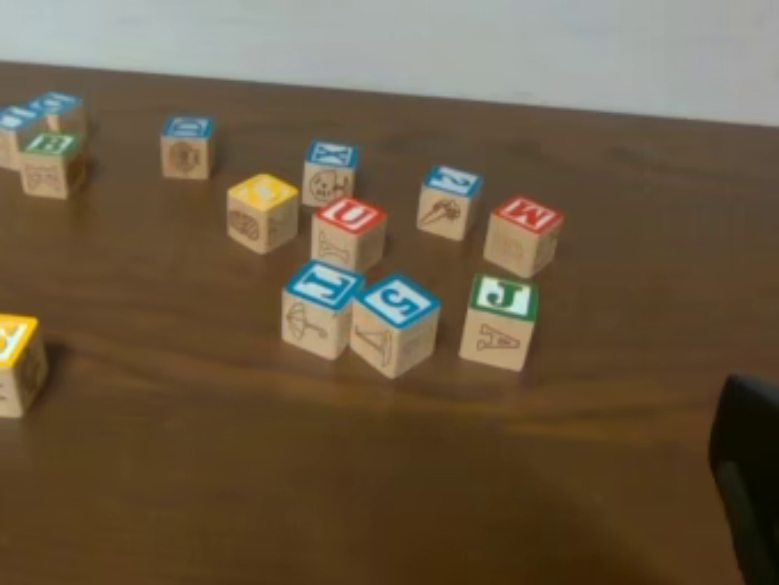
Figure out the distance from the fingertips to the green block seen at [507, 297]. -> 270 mm
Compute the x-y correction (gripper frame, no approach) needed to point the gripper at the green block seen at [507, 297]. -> right: 89 mm; down: 119 mm
